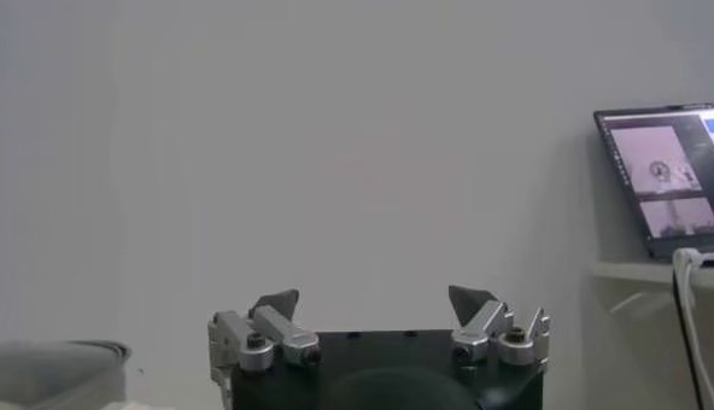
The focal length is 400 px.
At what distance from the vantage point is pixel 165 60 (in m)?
0.627

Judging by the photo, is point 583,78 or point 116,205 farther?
point 583,78

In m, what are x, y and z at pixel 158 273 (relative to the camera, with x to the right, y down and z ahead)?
(-0.298, 0.102, 0.598)

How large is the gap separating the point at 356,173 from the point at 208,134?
23.8 centimetres

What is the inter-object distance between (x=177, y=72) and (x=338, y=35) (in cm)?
26.0

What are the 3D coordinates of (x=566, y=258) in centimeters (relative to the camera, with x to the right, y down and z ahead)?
(34.6, 8.9, 64.6)

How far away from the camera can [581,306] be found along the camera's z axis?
2.102 ft

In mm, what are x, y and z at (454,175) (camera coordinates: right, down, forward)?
(158, -48, 643)

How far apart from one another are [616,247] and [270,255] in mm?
571

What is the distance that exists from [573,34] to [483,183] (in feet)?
1.029

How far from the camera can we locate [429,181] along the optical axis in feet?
2.095

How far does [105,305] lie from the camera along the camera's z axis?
1.932ft

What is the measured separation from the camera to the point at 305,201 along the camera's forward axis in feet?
2.040

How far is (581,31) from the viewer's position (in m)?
0.682

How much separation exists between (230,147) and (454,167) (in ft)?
1.165

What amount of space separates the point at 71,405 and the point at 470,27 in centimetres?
70.1

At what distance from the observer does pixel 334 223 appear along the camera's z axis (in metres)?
0.622

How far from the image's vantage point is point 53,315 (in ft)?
1.913

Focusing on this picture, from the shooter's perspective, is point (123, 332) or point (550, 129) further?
point (550, 129)

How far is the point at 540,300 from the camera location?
63.6 cm
